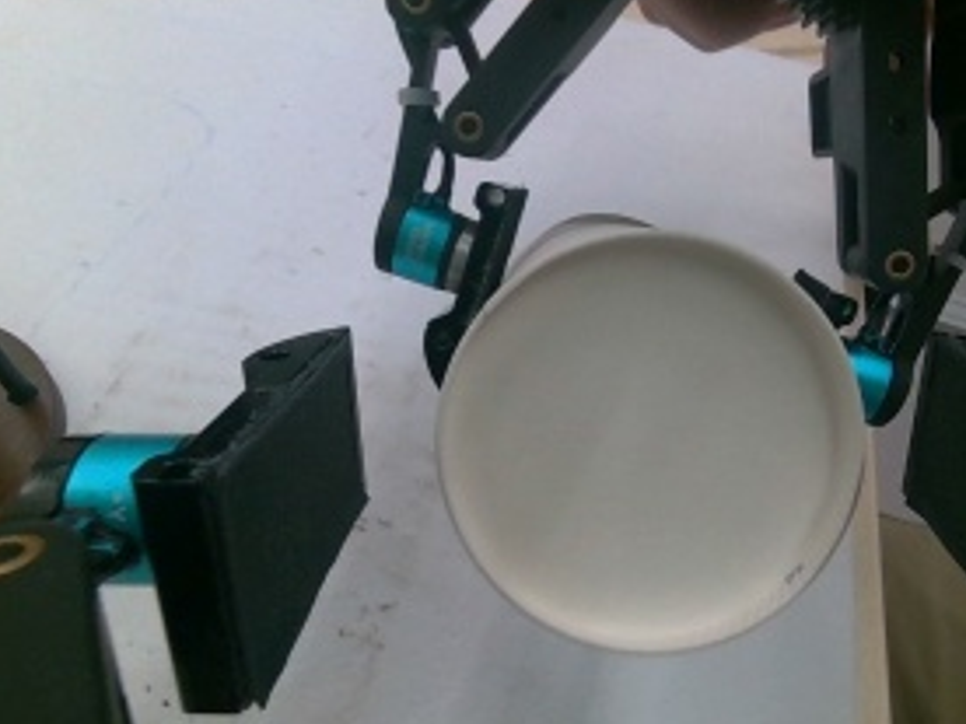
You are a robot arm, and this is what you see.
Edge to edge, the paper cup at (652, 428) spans 5 cm.
